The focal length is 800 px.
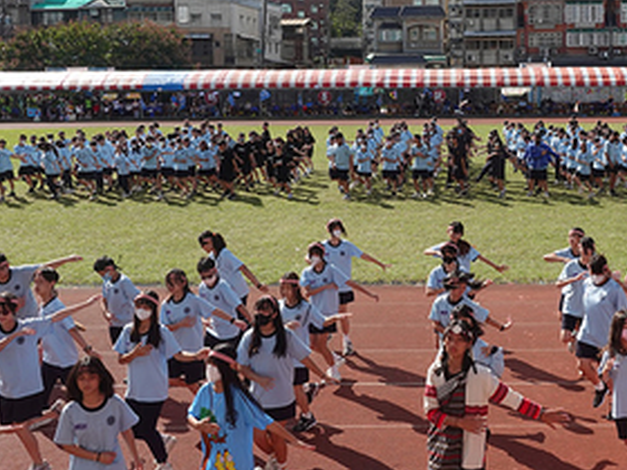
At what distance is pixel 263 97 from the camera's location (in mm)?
55880

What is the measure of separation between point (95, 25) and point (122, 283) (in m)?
60.3

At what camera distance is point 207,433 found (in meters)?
5.73

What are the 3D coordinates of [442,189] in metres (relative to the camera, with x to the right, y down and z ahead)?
(3.81, -1.36, 23.33)

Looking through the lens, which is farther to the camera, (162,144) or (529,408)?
(162,144)

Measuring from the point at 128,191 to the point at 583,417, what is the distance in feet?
59.5

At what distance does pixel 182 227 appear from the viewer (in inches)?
752

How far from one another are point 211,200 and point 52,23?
59551 mm

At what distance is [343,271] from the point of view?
10019 mm

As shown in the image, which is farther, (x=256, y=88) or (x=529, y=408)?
(x=256, y=88)

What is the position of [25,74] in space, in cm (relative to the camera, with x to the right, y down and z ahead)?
(-1863, -1067, 5567)

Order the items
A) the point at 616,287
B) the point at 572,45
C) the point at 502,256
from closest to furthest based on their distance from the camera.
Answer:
the point at 616,287 → the point at 502,256 → the point at 572,45

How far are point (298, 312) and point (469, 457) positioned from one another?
269 cm

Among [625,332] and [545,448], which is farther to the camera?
[545,448]

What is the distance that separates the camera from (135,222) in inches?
786

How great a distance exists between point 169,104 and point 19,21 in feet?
96.2

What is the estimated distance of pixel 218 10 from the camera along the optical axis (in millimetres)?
71142

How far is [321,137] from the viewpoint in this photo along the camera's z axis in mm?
40344

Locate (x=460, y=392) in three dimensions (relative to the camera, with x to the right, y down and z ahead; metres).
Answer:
(1.02, 1.09, 5.52)

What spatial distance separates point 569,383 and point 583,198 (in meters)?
12.9

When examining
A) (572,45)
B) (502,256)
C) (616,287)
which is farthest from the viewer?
(572,45)

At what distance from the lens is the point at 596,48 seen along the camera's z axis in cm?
6174

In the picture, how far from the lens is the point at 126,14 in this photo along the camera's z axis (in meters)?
72.5
